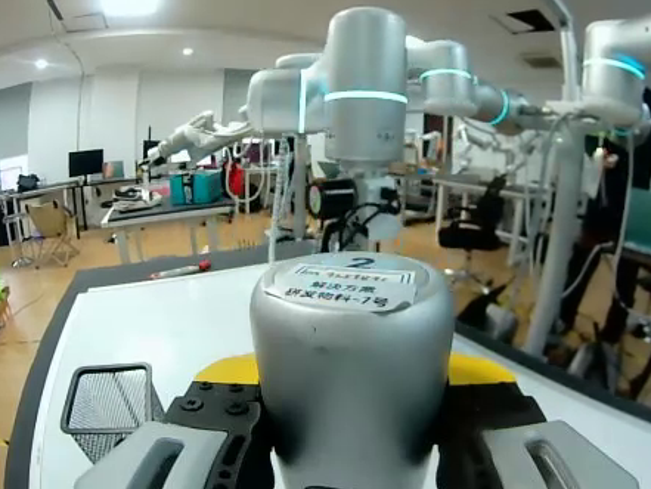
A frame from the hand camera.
(1) For my depth test, please say which of the point at (216,188) and the point at (154,209) is the farther object.
Solution: the point at (216,188)
(2) Can you tell me which is farther away, the point at (499,214) or the point at (476,142)?
Solution: the point at (476,142)
(3) What depth does the camera see the point at (448,214) at?
Solution: 13.2 ft
(4) At what distance from the camera does the point at (216,282) appear?
Solution: 2.0 ft
